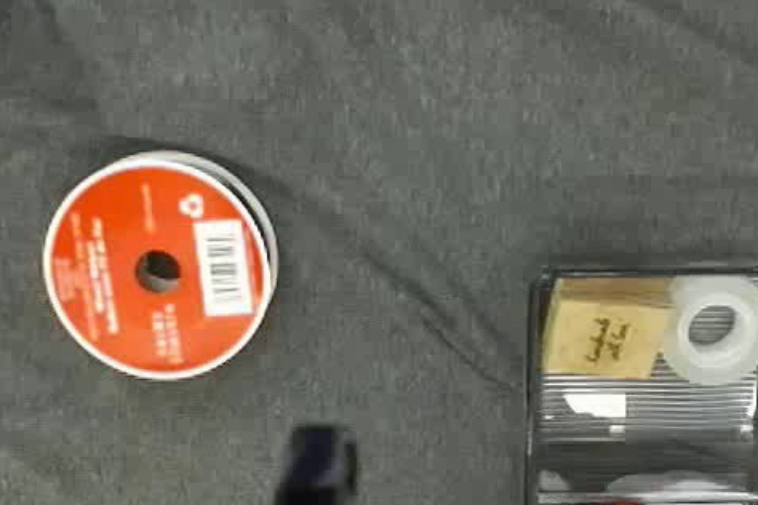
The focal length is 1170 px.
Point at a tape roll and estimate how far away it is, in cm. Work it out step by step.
Location: (710, 363)
Opposite edges: (719, 275), (719, 382)
Apparent span = 382 - 275 = 107 px
True span ≈ 5.2 cm
Depth = focal length · true span / apparent span = 1170 · 5.2 / 107 = 56.9 cm
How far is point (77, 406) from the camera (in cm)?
57.2
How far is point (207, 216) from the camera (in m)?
0.52
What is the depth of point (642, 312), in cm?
53.5
